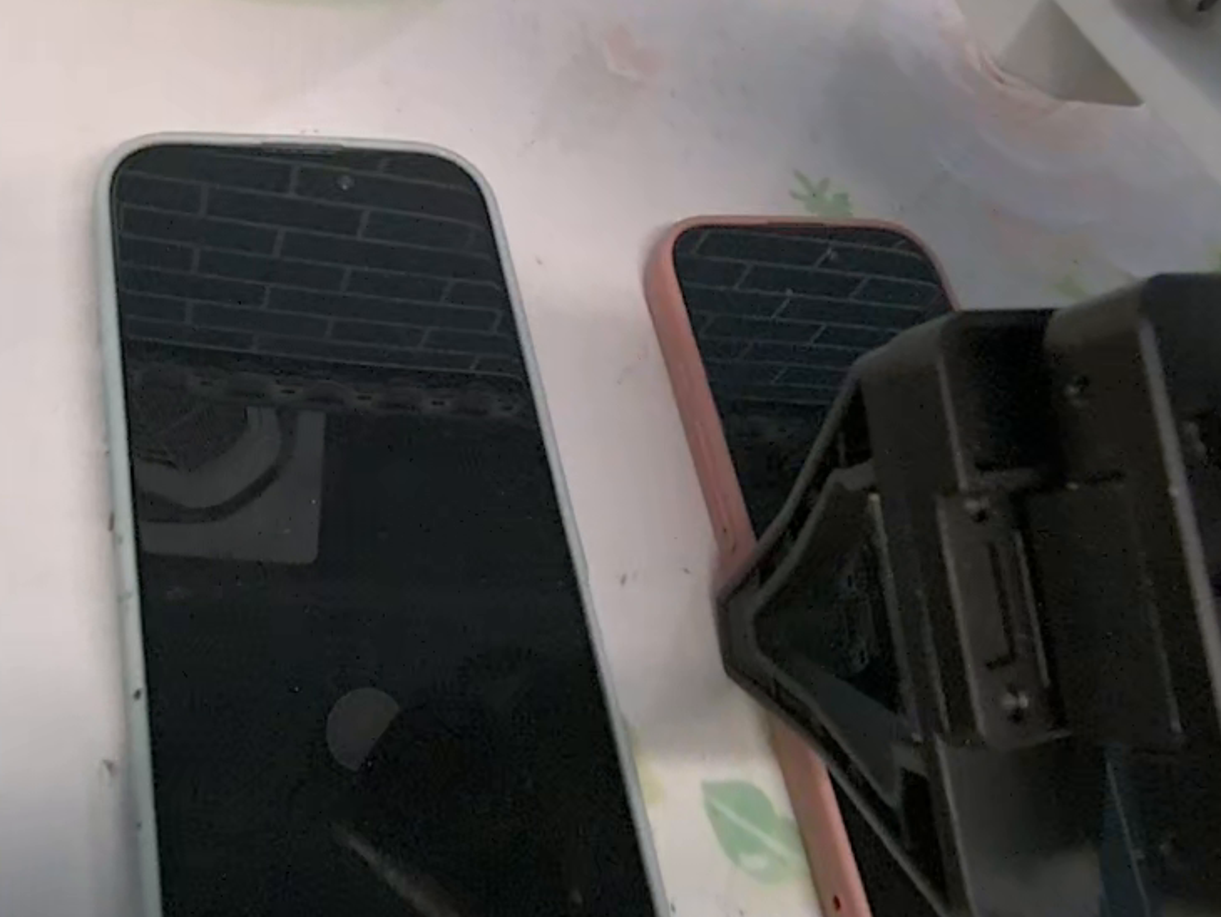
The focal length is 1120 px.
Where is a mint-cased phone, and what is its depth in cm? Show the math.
Pixel: (377, 626)
Opposite edges: (125, 650), (586, 605)
Span in the image = sqrt((586 - 125)^2 + (650 - 605)^2) = 463 px
Physical span ≈ 7.2 cm
Depth = focal length * physical span / span in the image = 1120 * 7.2 / 463 = 17.4 cm
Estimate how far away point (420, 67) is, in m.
0.244
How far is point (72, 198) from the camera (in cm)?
19.7
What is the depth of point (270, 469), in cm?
17.8
